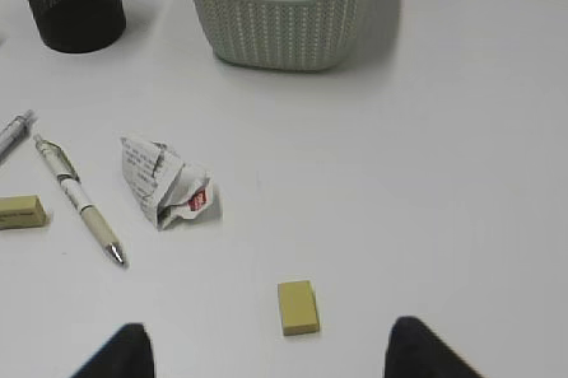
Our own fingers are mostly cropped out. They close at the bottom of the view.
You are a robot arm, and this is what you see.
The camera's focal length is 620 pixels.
Going 30 inches along the direction the fingers point: short of the basket near [288, 13] still? Return a boolean.

False

Does the TCP fall short of the yellow eraser near [296, 297] after 20 inches along its heading? Return a boolean.

False

Wrist camera view: which way, up or down, to aim the gripper at the basket near [288, 13]?

Nudge it up.

